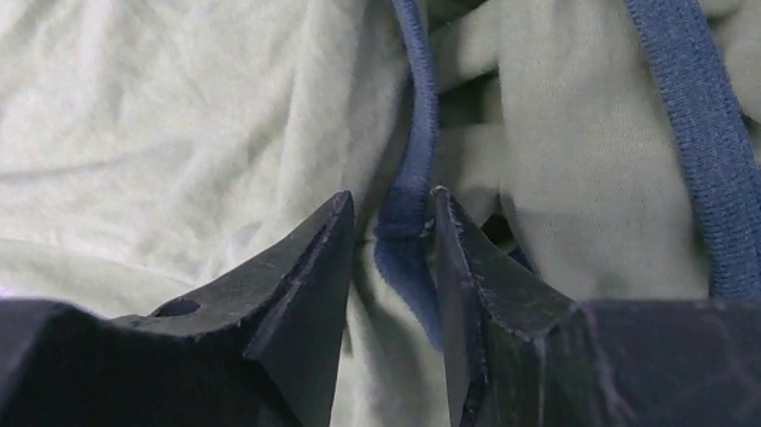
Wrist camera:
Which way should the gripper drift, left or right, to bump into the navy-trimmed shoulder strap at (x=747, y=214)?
Right
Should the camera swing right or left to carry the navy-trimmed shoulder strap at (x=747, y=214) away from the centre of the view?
Left
